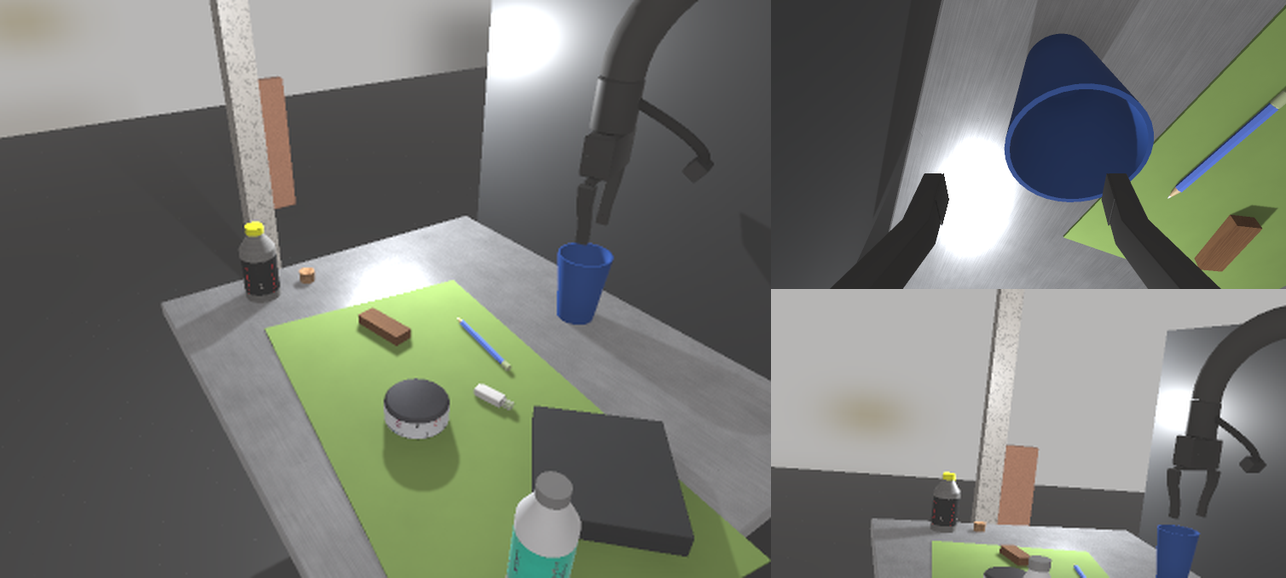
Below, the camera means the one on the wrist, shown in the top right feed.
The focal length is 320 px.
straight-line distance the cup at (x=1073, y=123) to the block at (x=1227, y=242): 278 mm.
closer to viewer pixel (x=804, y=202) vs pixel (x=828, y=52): Pixel (x=828, y=52).
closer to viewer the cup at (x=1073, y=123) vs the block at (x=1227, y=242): The cup.
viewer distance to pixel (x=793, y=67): 153 mm.
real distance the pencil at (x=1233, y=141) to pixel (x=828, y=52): 339 mm.
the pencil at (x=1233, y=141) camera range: 312 mm.
